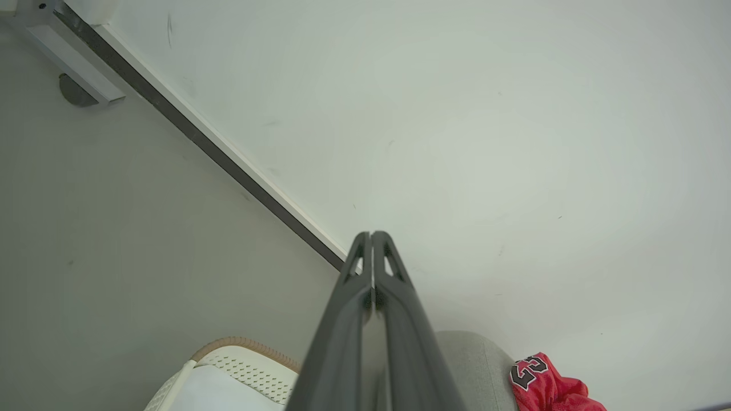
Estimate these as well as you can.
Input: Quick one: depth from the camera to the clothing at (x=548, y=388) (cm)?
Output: 53.3 centimetres.
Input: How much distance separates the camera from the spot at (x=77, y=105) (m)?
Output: 0.495 metres.
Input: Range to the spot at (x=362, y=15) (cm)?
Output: 50.0 centimetres.
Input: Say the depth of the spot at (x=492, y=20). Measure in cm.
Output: 48.1 centimetres.
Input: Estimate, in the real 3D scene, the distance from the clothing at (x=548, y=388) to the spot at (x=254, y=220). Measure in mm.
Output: 749 millimetres.
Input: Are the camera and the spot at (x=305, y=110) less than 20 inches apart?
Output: Nope.
